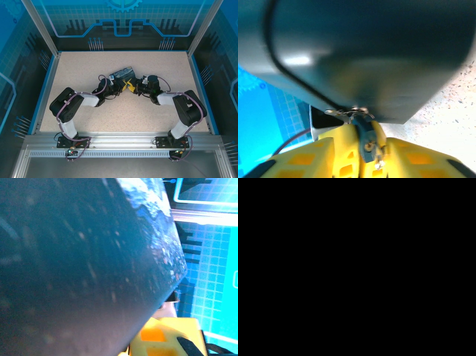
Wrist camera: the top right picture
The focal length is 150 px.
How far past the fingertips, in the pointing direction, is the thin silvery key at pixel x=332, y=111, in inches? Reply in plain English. The fingertips would draw even with the thin silvery key at pixel x=332, y=111 after a forward move of 1.1 inches.
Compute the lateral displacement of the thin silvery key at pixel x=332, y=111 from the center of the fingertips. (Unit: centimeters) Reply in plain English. The lateral move that lines the hand up with the thin silvery key at pixel x=332, y=111 is 2.1 centimeters left.
